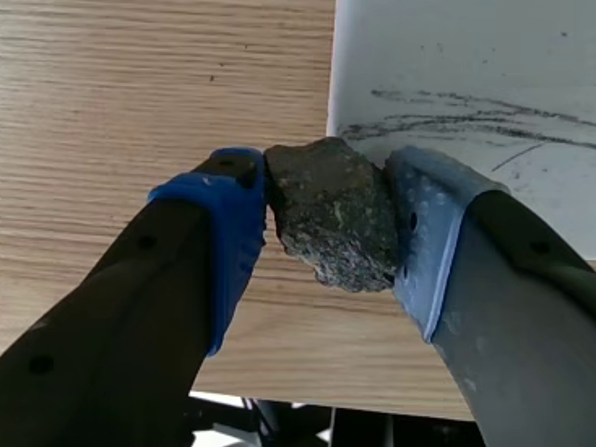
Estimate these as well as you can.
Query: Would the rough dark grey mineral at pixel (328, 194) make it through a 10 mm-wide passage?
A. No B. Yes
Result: A. No
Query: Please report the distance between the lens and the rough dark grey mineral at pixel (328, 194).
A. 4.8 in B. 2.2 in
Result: A. 4.8 in
